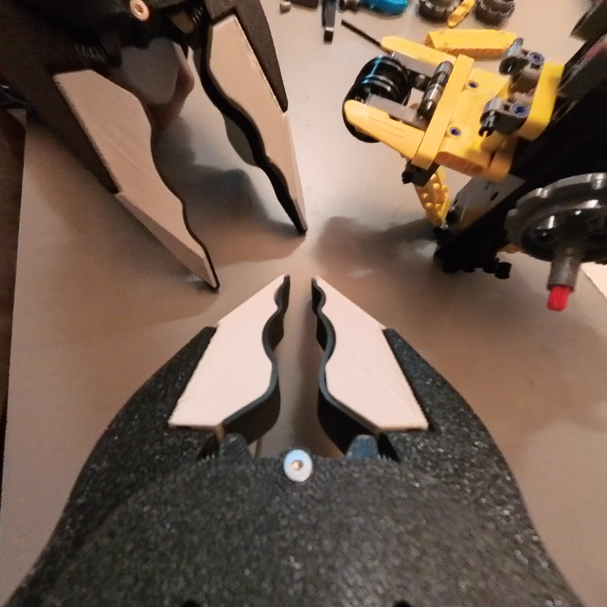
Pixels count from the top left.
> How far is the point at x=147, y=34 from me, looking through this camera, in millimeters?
roughly 107 millimeters
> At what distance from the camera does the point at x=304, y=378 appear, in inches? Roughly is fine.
roughly 6 inches
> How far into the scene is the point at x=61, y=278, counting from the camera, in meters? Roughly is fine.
roughly 0.15 meters
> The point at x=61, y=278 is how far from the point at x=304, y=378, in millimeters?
roughly 157 millimeters
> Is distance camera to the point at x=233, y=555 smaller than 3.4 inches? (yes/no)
yes
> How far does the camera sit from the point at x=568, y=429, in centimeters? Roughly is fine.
roughly 15 centimeters
